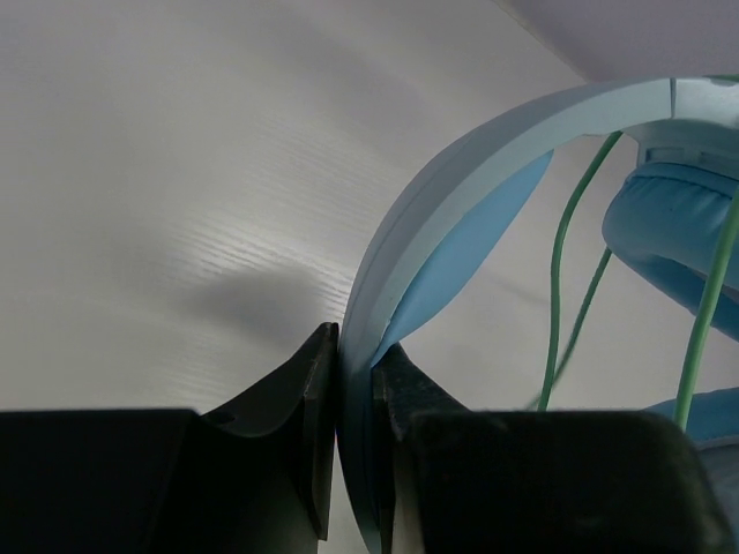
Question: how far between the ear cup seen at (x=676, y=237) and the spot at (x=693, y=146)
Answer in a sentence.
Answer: The spot at (x=693, y=146) lies at a distance from the ear cup seen at (x=676, y=237) of about 2.6 centimetres.

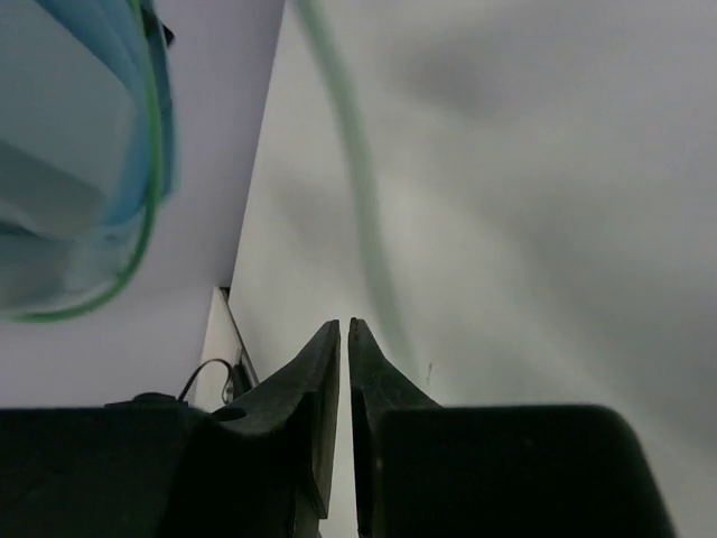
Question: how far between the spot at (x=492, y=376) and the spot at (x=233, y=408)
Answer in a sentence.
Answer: The spot at (x=233, y=408) lies at a distance from the spot at (x=492, y=376) of about 15.5 centimetres.

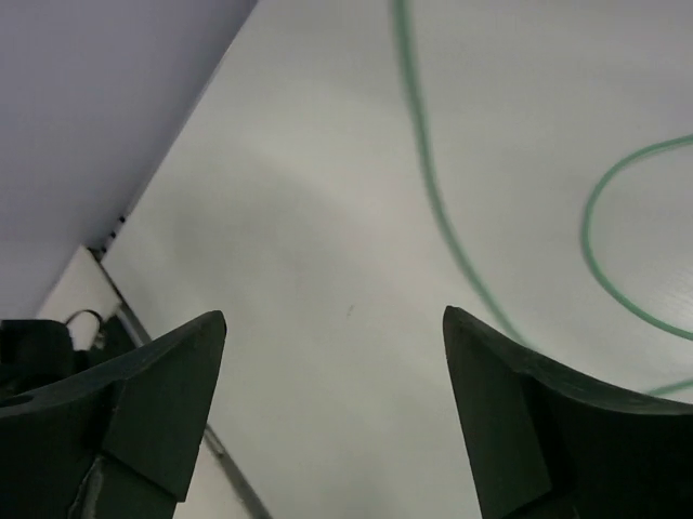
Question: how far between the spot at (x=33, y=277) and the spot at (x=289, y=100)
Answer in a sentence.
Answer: The spot at (x=289, y=100) lies at a distance from the spot at (x=33, y=277) of about 51.9 centimetres.

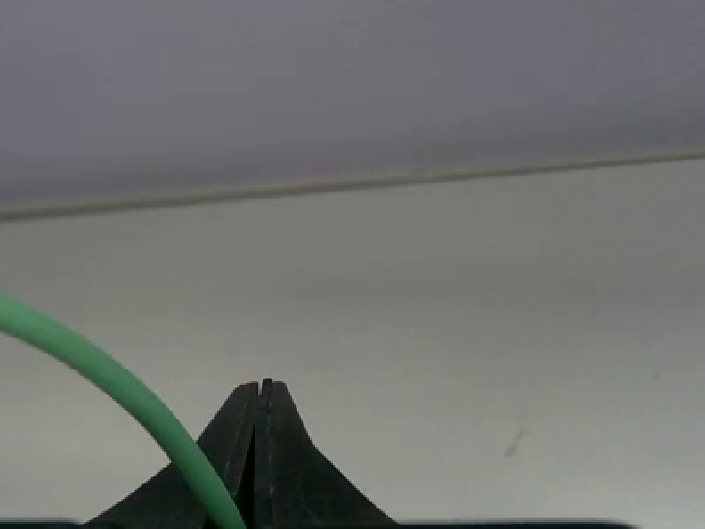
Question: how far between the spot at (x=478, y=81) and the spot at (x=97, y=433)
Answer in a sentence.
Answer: The spot at (x=97, y=433) lies at a distance from the spot at (x=478, y=81) of about 33.1 centimetres.

